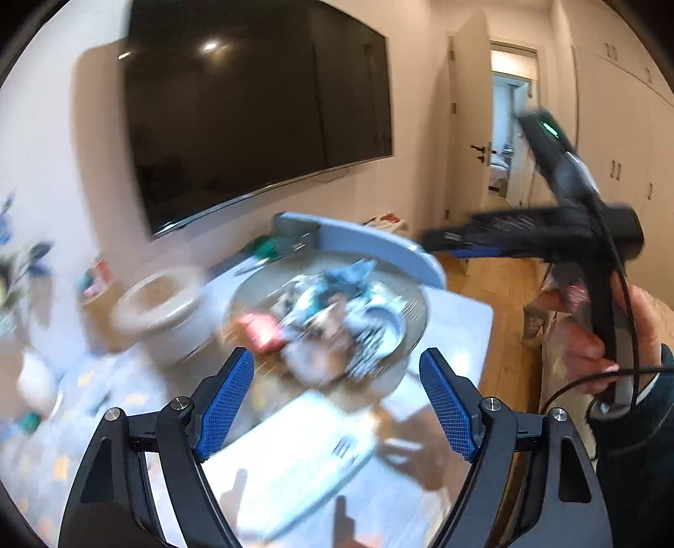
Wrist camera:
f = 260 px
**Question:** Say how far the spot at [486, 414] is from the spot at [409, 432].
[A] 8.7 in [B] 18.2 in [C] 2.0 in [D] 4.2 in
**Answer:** A

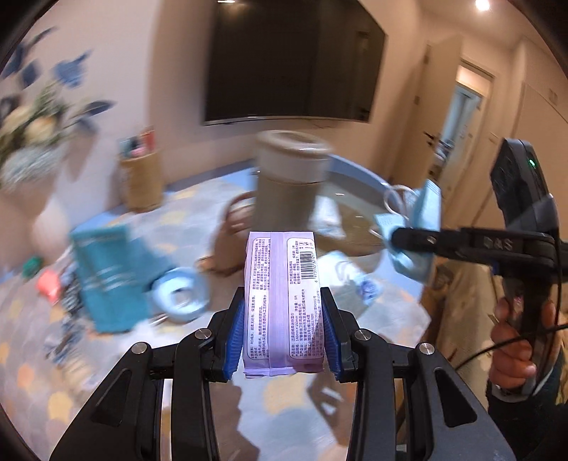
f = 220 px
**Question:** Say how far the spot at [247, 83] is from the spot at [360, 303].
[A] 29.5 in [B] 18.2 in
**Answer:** B

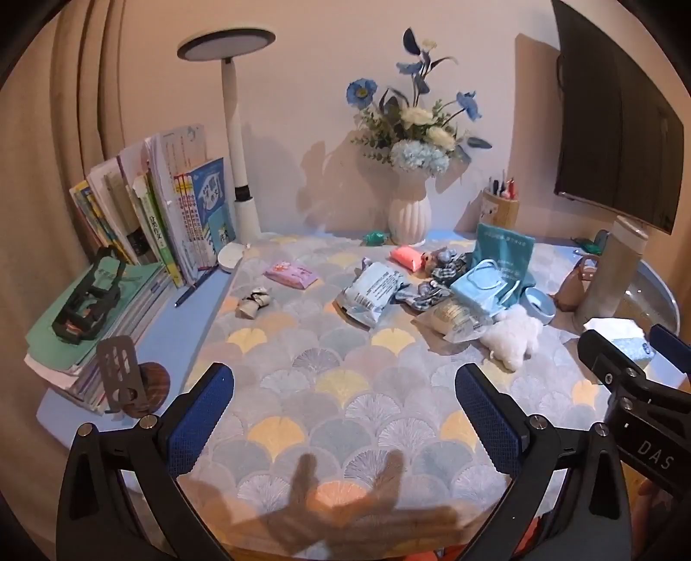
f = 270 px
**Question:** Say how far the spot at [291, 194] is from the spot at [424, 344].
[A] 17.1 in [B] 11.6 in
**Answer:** A

